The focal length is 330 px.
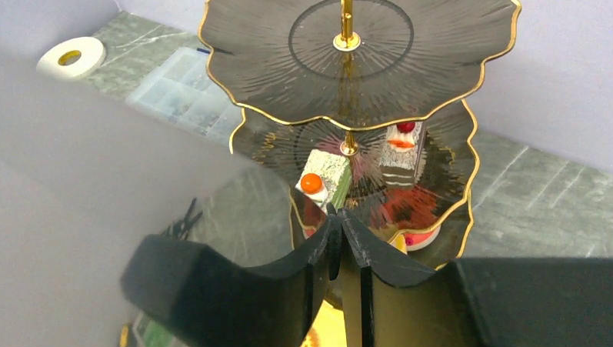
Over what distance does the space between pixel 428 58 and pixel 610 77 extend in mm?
265

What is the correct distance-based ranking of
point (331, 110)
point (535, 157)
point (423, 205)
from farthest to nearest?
point (535, 157), point (423, 205), point (331, 110)

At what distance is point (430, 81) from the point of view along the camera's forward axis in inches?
6.48

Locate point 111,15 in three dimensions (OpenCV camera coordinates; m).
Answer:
(-0.412, -0.335, 0.705)

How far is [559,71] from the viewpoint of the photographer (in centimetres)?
33.2

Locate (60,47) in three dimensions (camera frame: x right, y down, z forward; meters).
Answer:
(-0.465, -0.238, 0.631)

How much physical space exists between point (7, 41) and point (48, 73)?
77 mm

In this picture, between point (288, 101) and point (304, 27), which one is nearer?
point (288, 101)

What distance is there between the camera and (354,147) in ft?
0.892

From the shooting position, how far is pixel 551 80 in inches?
13.51

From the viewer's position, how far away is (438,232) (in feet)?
1.108

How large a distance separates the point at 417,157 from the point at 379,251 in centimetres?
17.2

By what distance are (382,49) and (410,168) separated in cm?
8.9

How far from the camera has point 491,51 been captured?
0.160m

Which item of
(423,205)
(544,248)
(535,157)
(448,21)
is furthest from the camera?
(535,157)

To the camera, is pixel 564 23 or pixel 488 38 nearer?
pixel 488 38

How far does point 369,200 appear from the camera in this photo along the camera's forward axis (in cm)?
25.8

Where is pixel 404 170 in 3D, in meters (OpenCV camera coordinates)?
(0.072, -0.002, 0.243)

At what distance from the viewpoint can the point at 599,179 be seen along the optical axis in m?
0.376

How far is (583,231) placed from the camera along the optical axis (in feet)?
1.144

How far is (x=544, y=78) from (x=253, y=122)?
1.014 ft

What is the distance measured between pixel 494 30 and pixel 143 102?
45.7 centimetres

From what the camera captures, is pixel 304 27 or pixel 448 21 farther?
pixel 304 27
